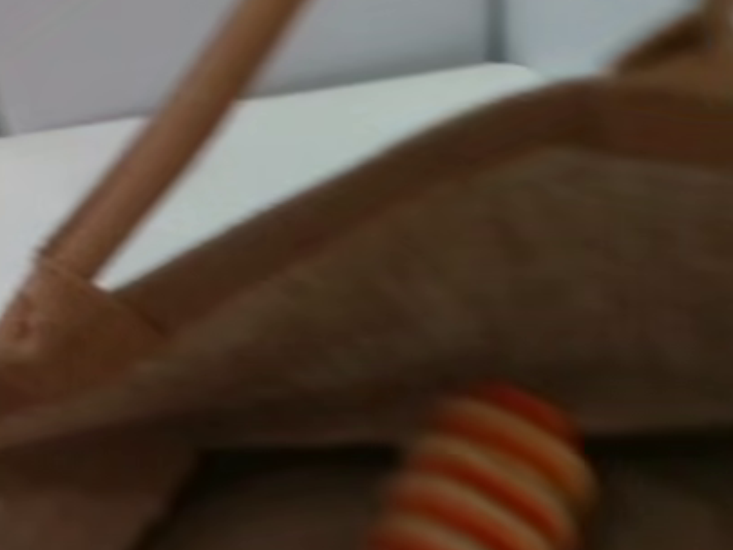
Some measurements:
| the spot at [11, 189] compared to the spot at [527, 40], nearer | The spot at [11, 189] |
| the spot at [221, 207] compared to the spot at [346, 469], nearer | The spot at [346, 469] |
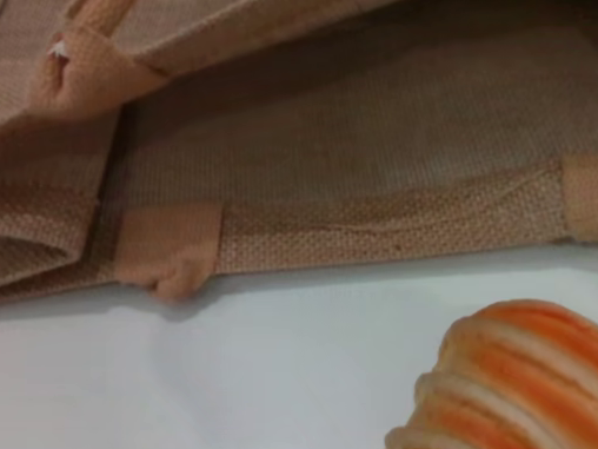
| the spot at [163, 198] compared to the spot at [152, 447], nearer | The spot at [152, 447] |
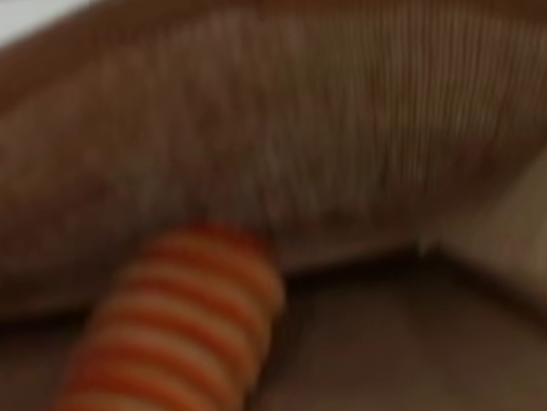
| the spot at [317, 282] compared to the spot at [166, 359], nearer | The spot at [166, 359] |
